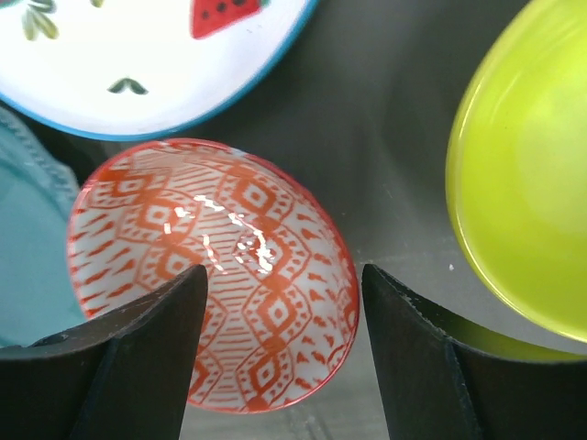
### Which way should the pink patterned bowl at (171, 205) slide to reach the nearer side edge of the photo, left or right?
left

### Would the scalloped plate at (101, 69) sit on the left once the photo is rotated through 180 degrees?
no

